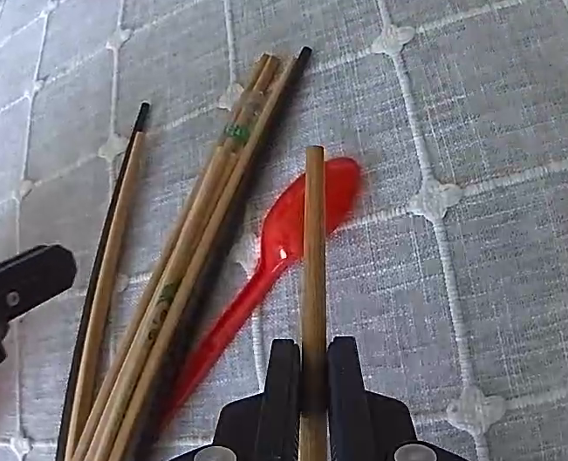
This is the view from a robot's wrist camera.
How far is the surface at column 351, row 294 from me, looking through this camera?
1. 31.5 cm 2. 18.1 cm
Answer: 2
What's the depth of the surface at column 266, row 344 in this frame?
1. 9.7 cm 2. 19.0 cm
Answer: 2
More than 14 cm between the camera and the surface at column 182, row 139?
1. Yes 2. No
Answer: 1
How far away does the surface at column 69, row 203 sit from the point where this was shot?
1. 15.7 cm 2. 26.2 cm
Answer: 2
